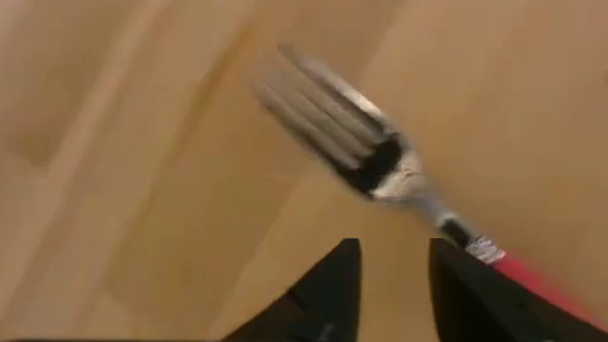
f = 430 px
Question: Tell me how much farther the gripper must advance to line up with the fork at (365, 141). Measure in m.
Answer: Looks like 0.064 m.

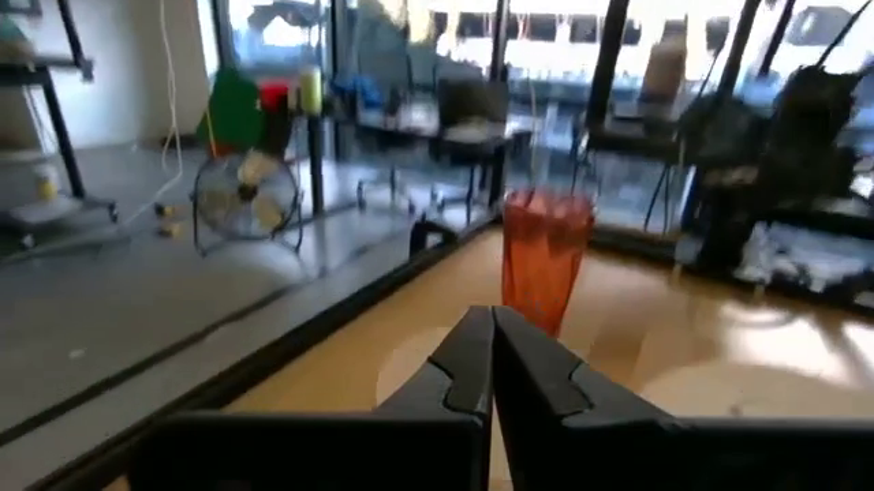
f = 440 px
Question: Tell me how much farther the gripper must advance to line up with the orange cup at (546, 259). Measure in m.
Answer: Looks like 0.303 m.

